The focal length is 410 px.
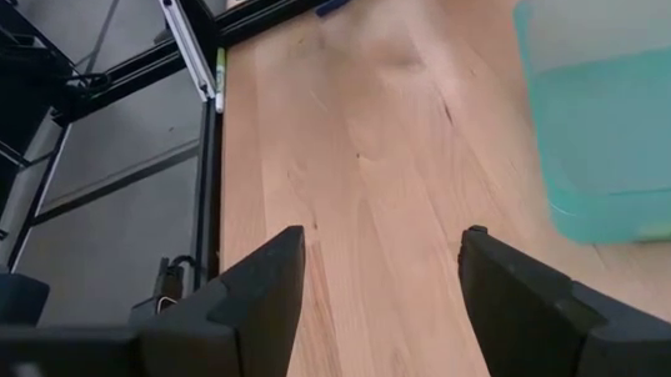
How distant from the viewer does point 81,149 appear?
91.67 inches

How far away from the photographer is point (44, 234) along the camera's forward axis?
1.965 m

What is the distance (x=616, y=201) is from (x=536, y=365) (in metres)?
0.174

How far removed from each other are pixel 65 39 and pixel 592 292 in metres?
3.869

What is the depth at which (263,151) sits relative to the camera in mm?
426

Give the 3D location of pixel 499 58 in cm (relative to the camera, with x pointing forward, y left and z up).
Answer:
(37.0, -15.3, 12.2)

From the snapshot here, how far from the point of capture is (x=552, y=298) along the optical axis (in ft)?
0.217

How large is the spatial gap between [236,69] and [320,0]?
0.494 feet

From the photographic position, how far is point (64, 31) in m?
3.200

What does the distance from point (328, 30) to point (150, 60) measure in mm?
293

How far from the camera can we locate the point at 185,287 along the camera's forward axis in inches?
13.45

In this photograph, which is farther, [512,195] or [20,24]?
[20,24]

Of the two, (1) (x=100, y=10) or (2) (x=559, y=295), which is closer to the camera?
(2) (x=559, y=295)

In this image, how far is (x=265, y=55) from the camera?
53.9 cm

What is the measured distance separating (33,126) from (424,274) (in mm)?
3203

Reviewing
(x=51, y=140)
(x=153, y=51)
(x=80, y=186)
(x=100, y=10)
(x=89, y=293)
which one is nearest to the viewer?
(x=153, y=51)

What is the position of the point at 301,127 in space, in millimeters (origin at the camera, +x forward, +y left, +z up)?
(422, 35, 63)

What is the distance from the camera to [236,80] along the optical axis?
530 millimetres

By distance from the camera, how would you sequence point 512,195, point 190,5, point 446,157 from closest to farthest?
1. point 512,195
2. point 446,157
3. point 190,5

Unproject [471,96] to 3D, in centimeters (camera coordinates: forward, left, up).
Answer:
(35.6, -12.1, 8.2)

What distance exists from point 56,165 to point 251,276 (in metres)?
2.761

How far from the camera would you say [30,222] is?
207.3 centimetres

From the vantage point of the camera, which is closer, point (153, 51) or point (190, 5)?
point (190, 5)
